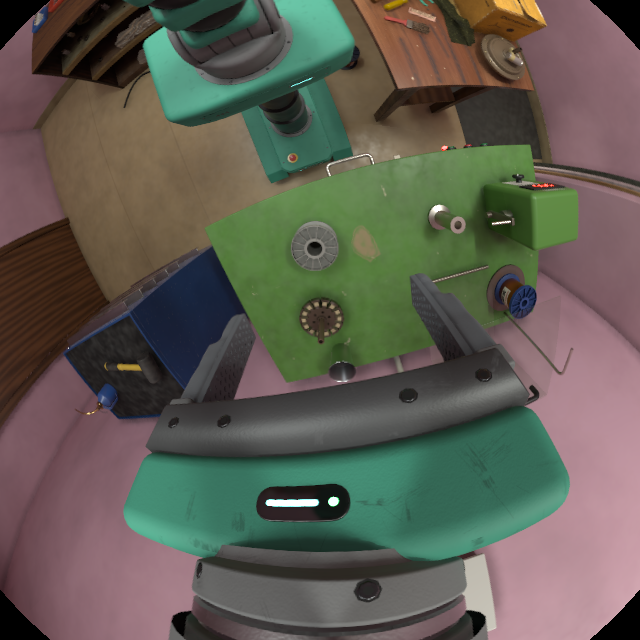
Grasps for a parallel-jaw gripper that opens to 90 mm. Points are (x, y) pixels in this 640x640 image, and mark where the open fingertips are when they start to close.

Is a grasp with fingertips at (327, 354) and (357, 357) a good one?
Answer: Yes

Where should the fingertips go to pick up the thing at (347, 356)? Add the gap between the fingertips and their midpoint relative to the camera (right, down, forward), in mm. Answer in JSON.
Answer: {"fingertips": [[327, 359], [355, 354]], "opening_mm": 76, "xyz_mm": [56, 98, 664]}

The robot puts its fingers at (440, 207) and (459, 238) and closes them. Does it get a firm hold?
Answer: Yes

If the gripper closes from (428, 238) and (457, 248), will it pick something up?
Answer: No

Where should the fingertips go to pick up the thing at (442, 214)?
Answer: [[445, 233], [454, 210]]

